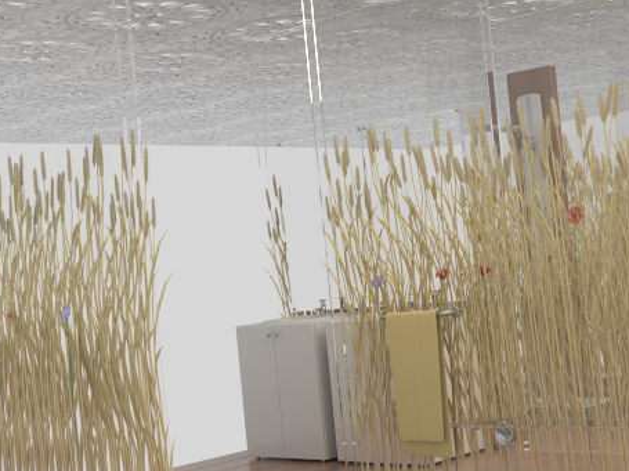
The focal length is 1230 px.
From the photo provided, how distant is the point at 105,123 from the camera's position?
4.99m

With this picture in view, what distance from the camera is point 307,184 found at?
300 inches

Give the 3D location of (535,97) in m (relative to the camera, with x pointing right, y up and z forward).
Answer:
(0.91, 0.57, 5.08)

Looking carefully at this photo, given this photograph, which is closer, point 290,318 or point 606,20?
point 606,20

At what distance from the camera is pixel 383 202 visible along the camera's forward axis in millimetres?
5641

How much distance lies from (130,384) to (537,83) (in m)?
2.07

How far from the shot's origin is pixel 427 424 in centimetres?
542

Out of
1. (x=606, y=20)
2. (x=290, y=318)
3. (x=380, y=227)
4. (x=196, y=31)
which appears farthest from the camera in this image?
(x=196, y=31)

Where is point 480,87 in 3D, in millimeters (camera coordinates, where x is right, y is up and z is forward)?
(708, 631, 5259)

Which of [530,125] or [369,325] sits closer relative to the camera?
[530,125]

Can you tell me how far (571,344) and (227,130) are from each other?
950 cm

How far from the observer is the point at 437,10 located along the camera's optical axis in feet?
17.7

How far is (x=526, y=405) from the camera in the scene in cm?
517

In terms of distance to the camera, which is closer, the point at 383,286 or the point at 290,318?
the point at 383,286

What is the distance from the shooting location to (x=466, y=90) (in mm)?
5306

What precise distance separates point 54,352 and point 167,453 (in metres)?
0.75

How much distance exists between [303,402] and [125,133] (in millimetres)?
2564

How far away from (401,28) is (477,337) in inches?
56.2

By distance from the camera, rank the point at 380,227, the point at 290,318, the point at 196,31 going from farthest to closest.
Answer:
the point at 196,31, the point at 290,318, the point at 380,227

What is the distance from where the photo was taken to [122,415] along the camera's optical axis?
500 cm

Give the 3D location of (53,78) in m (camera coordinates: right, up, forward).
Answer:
(-1.11, 0.67, 5.22)

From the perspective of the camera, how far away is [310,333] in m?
6.92

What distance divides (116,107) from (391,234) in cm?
143
